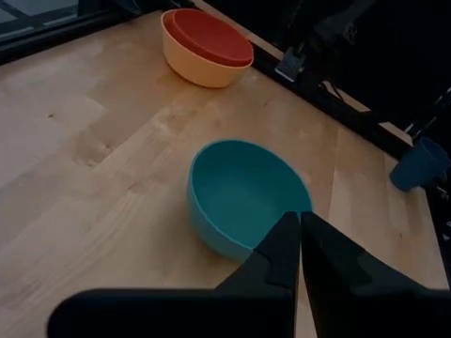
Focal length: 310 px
How far is it, along the gripper's heading, from the fingertips to the teal bowl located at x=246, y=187? Spell it out. -> Ten inches
